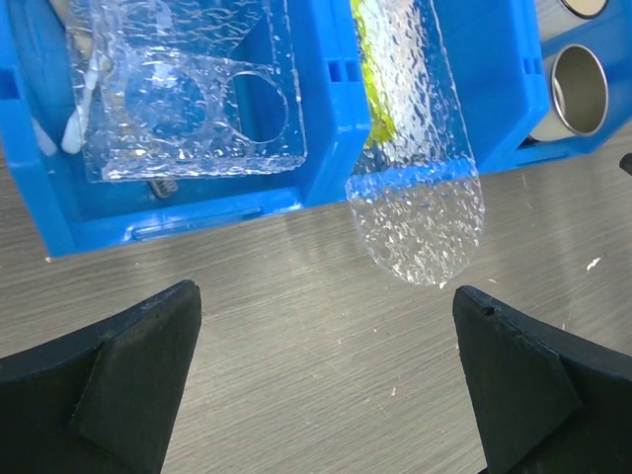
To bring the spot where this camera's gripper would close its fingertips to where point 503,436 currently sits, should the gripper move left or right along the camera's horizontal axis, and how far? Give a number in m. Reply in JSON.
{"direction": "right", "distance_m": 0.043}

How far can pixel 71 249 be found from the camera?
216 millimetres

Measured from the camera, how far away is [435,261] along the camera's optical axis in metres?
0.307

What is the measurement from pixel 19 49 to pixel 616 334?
62.4cm

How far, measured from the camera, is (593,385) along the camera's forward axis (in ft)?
0.220

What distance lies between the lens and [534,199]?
44.7cm

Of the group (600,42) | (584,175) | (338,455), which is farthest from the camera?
(584,175)

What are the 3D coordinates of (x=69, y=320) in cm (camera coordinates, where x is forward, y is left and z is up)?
(26.4, 15.0, -5.1)

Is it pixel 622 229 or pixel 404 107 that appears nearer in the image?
pixel 404 107

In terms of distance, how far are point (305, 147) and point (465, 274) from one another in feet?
0.777

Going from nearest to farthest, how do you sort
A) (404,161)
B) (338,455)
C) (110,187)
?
1. (110,187)
2. (404,161)
3. (338,455)

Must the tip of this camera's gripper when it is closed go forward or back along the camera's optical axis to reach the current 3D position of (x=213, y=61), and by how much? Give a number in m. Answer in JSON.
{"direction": "forward", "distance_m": 0.065}

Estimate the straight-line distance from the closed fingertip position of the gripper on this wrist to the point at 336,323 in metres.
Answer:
0.200

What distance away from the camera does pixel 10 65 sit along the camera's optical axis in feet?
0.531

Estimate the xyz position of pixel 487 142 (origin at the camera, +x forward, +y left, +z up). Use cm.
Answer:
(31.8, -13.0, 7.1)

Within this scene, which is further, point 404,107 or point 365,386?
point 365,386

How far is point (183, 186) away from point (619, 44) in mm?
380

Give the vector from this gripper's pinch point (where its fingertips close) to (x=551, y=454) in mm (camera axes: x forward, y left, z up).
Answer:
(-69, -42, -24)

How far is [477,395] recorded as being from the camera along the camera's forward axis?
121mm

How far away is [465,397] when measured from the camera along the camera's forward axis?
1.311ft

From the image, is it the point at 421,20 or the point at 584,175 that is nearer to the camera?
the point at 421,20

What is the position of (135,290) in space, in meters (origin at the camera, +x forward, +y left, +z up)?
(0.280, 0.116, -0.035)

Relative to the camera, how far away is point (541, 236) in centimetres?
45.1

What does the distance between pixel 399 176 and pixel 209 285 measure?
0.506 feet

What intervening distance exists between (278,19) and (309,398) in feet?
0.867

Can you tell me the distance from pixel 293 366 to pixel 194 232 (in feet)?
0.411

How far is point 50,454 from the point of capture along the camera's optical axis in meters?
0.072
